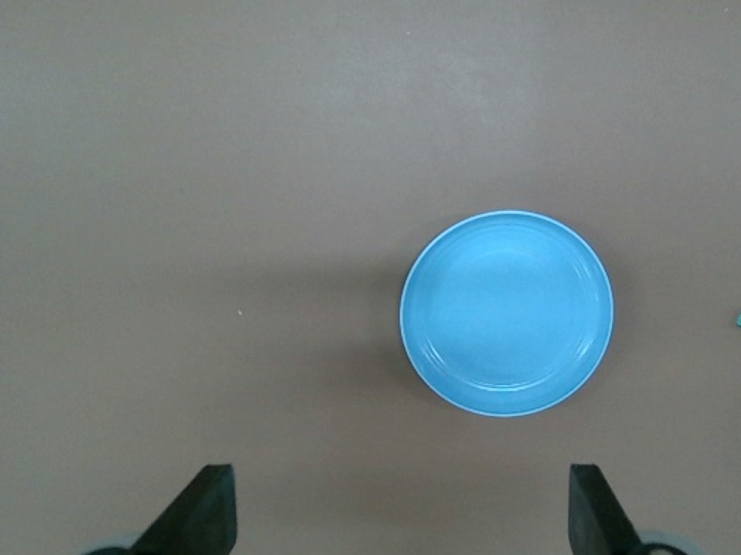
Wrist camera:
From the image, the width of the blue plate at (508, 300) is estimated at 19.6 cm.
